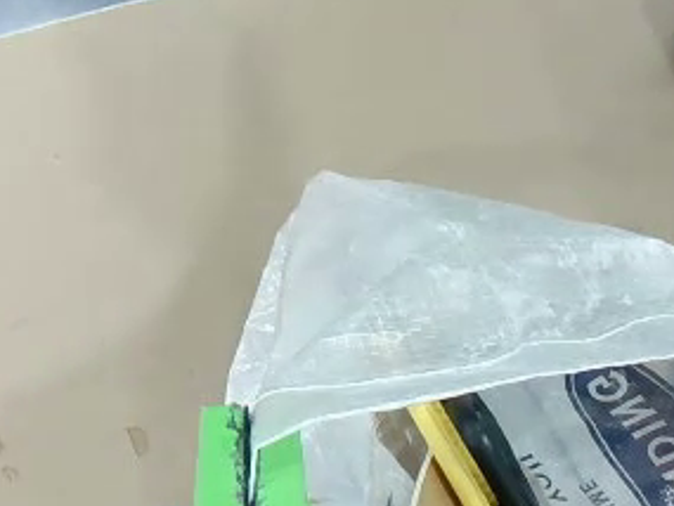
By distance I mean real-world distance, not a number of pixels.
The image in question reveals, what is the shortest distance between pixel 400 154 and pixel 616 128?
5.16 inches

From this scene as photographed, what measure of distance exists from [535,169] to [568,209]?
27 mm

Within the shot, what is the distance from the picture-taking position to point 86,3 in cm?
132.9

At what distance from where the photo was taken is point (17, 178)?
34.8 centimetres

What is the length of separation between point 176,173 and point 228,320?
6.9 centimetres

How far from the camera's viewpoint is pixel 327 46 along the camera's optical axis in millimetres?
406

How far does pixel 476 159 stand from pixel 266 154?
106 mm

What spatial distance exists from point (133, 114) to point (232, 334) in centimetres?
10.8

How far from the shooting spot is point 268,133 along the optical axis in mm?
387

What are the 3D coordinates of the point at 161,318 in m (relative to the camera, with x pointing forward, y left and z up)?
(0.355, 0.074, -0.027)

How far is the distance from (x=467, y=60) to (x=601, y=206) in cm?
10.4

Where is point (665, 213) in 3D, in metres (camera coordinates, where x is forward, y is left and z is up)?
(0.445, -0.180, 0.022)

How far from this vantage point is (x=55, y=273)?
34.5 cm

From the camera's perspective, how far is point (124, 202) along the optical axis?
0.360 meters

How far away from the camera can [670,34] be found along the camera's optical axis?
478mm

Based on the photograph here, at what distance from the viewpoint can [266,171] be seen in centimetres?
38.2

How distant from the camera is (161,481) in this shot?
33.9cm

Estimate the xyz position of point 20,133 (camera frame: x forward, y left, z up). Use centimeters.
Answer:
(35.2, 13.8, 5.2)
